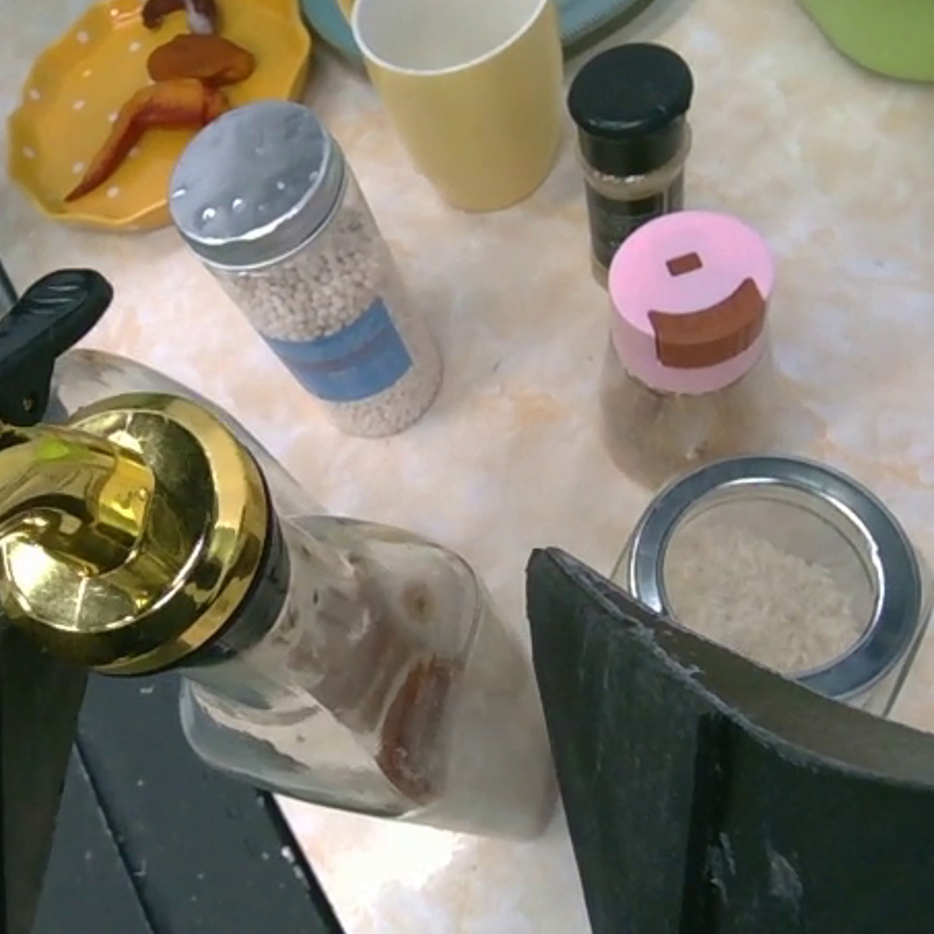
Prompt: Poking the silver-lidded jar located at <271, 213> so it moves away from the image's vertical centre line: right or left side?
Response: right

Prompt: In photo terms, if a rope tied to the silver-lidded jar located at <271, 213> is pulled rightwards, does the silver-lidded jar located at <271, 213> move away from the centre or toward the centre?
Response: toward the centre

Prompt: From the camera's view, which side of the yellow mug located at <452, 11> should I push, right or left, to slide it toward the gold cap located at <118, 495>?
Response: right

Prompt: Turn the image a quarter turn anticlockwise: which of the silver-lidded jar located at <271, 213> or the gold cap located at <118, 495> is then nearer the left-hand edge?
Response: the silver-lidded jar

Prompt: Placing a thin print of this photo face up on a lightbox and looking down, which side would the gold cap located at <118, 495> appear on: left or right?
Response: left

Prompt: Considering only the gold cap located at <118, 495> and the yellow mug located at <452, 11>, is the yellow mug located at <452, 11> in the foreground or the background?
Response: the background

